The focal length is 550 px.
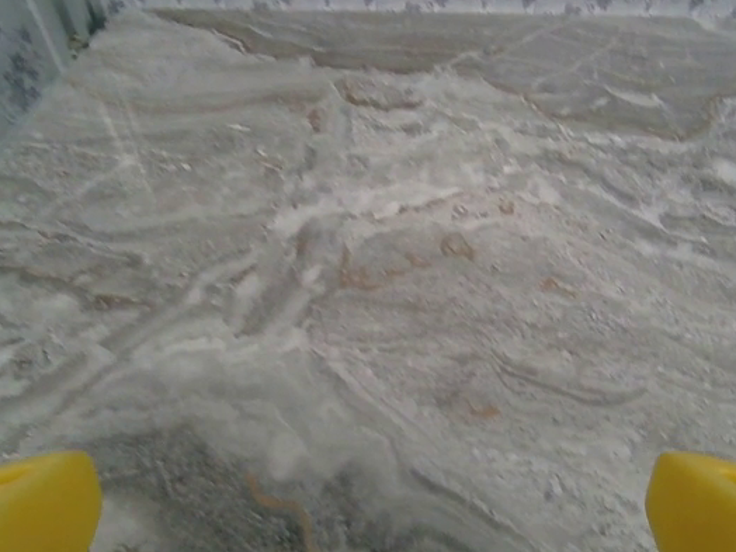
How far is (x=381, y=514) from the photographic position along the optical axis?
0.529ft

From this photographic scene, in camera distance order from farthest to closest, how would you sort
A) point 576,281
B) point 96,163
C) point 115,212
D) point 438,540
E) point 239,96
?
point 239,96 → point 96,163 → point 115,212 → point 576,281 → point 438,540

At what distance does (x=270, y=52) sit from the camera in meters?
0.347

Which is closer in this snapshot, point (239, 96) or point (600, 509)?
point (600, 509)

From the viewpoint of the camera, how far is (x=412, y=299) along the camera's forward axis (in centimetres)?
21.4

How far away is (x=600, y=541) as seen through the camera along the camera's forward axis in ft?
0.509

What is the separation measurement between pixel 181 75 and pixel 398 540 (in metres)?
0.290

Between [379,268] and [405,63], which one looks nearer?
[379,268]

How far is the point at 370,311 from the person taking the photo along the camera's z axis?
0.210m

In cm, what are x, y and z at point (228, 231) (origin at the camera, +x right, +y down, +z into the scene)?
(-6.1, -2.0, 24.2)

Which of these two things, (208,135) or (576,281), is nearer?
(576,281)

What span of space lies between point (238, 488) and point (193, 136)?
0.191 m

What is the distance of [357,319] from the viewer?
0.682 ft

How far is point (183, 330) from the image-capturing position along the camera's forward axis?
0.678 feet

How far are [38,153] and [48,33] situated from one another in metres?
0.184

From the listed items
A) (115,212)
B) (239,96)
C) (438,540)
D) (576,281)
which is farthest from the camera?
(239,96)

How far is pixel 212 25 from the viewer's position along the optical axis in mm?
373

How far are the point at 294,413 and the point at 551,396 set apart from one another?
8.6 centimetres

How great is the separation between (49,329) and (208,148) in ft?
0.393

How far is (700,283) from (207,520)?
198 millimetres

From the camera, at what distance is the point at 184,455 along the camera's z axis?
6.87 inches

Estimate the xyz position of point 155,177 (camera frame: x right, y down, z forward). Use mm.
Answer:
(-104, -48, 267)

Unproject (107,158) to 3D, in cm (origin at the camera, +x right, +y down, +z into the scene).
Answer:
(-13.3, -6.0, 27.9)
